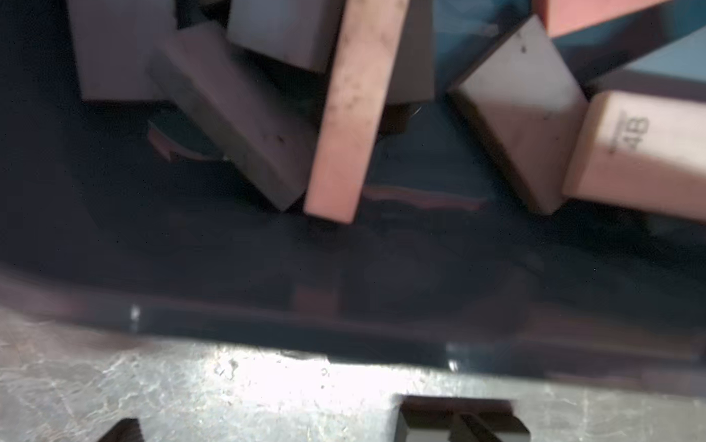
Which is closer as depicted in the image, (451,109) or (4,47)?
(4,47)

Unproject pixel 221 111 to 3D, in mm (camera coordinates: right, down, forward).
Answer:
(-30, -23, 75)

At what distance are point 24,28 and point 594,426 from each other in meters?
0.21

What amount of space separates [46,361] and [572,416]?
0.19 metres

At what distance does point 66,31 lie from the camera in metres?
0.08

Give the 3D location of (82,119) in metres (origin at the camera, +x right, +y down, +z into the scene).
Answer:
(-0.066, -0.023, 0.075)

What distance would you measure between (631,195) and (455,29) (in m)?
0.06

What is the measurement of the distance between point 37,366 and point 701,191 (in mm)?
198

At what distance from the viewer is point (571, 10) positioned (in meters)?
0.10

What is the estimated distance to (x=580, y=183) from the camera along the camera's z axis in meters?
0.10

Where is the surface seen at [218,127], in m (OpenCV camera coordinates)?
(-0.031, -0.020, 0.076)

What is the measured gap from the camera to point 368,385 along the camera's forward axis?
0.12 m

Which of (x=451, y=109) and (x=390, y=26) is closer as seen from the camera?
(x=390, y=26)

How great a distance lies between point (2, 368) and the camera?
0.10m

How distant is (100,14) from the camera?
75mm

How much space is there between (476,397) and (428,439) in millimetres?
25

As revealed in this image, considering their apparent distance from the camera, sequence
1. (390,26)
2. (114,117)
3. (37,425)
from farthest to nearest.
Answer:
1. (37,425)
2. (114,117)
3. (390,26)

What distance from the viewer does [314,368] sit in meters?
0.12

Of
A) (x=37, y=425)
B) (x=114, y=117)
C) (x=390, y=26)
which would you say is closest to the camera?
(x=390, y=26)

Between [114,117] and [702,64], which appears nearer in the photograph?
[114,117]

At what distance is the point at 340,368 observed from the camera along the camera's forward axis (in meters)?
0.12

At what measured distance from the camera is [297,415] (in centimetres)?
12.1

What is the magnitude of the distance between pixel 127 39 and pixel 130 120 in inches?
0.72
